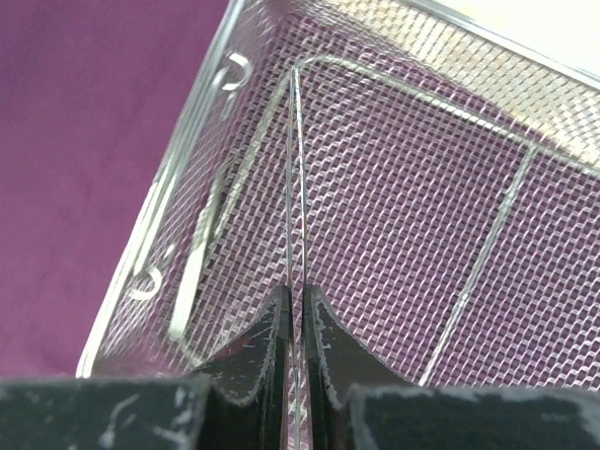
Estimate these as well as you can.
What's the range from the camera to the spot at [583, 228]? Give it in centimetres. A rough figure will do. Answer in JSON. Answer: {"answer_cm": 26}
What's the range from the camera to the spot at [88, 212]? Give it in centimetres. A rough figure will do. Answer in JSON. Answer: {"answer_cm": 28}
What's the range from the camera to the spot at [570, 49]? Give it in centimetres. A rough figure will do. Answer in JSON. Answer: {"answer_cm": 26}
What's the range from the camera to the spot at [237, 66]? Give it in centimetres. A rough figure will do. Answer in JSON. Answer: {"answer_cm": 21}
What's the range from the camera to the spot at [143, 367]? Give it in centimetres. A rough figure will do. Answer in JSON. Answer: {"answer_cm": 27}
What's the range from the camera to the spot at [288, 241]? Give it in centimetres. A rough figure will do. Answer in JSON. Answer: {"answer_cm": 27}
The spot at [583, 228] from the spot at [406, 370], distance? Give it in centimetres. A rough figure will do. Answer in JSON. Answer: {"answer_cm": 14}
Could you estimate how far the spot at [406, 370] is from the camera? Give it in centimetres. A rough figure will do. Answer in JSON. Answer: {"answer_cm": 27}
